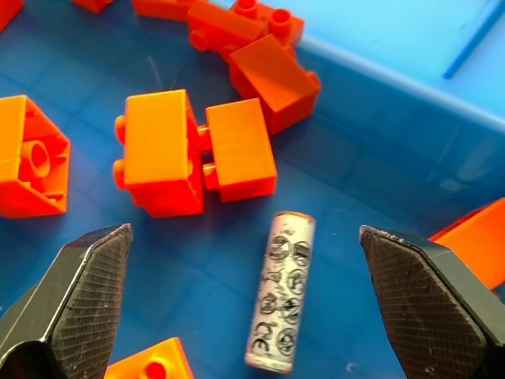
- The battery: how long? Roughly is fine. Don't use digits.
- Five centimetres
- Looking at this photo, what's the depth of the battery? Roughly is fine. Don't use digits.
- Eleven centimetres
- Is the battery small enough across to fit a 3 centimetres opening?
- Yes
